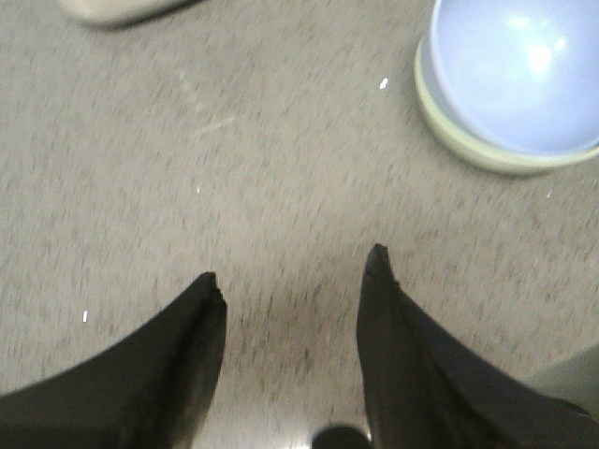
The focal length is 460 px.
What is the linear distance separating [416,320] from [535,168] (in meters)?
0.223

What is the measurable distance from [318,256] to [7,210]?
0.756 feet

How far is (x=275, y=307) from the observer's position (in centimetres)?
29.7

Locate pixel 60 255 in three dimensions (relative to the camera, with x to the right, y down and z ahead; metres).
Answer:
(-0.167, 0.036, 0.322)

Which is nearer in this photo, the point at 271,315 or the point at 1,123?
the point at 271,315

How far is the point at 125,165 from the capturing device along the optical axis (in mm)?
342

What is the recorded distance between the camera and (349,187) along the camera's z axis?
1.053 feet

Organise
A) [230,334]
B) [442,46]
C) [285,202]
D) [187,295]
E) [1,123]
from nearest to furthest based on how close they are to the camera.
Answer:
[187,295]
[442,46]
[230,334]
[285,202]
[1,123]

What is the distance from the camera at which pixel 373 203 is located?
31.5 cm

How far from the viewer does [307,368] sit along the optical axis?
0.928ft

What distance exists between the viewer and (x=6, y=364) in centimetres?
29.9

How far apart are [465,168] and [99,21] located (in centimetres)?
30.2

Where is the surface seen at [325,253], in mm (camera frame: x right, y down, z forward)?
(17, 34, 306)

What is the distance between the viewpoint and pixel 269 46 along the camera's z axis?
36.8cm

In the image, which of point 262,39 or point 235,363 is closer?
point 235,363

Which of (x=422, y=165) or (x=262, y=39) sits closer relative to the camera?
(x=422, y=165)

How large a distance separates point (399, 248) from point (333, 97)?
0.408 feet

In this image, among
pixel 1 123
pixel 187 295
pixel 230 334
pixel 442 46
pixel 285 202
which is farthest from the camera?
pixel 1 123

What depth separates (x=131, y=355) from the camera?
7.6cm

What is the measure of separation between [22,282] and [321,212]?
0.210 metres

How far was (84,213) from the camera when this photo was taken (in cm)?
33.1

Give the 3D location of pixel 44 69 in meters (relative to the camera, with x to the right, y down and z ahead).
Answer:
(-0.210, -0.110, 0.381)

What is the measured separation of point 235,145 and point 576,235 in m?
0.237
